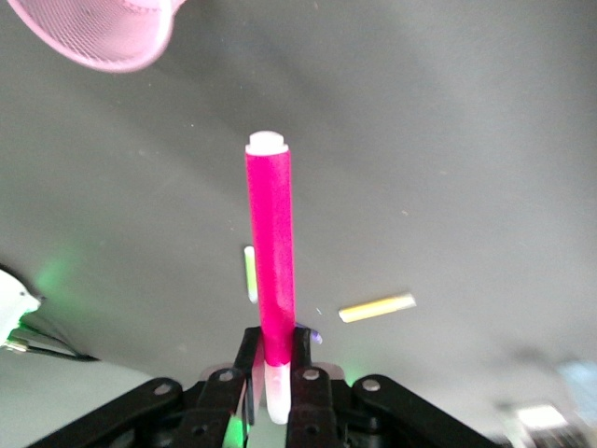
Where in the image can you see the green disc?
The camera can't see the green disc from here.
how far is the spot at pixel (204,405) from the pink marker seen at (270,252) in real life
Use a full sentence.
The distance of the pink marker seen at (270,252) from the spot at pixel (204,405) is about 2.1 in.
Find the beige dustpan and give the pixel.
I'd need a view that shows the beige dustpan, and this one doesn't.
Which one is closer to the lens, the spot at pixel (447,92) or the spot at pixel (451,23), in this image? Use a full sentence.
Between the spot at pixel (447,92) and the spot at pixel (451,23), the one closer to the camera is the spot at pixel (451,23).
